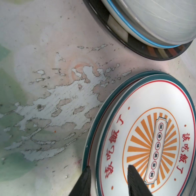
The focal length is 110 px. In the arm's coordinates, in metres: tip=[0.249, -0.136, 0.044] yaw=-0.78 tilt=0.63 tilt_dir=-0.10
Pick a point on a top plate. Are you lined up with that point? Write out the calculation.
Top plate: at (151, 135)
Spot straight below the gripper: (99, 160)
Offset right in the image: about 0.085 m
Offset up in the image: about 0.007 m
Image right, in the arm's axes = (cos(yaw), sin(yaw)) = (cos(-0.78), sin(-0.78)) = (0.711, -0.703)
Image up, in the arm's axes = (-sin(yaw), cos(yaw)) = (0.703, 0.711)
Move = offset right * image right + offset up * image up = 0.085 * (0.711, -0.703) + 0.007 * (0.703, 0.711) = (0.065, -0.055) m
New position = tip + move = (0.249, -0.136) + (0.065, -0.055) = (0.314, -0.191) m
Distance to move = sqrt(0.065^2 + (-0.055)^2) = 0.085 m
Lined up (within 0.02 m)? 0.085 >= 0.02, so no
